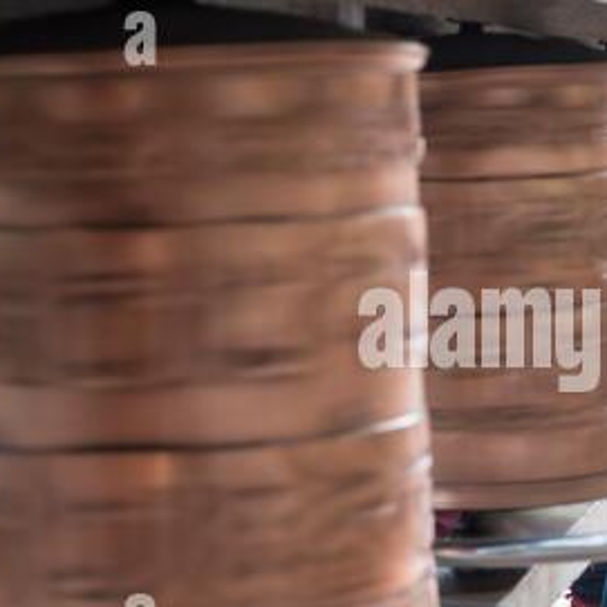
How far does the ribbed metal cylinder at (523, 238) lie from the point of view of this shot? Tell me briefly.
It's roughly 4.26 metres from the lens.
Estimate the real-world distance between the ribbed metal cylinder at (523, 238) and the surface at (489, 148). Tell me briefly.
Just about 0.13 metres.
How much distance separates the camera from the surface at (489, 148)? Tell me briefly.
It's roughly 4.24 metres from the lens.
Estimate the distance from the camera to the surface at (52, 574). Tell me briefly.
Somewhere near 3.77 metres.
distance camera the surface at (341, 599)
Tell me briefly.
3.80 metres or so.
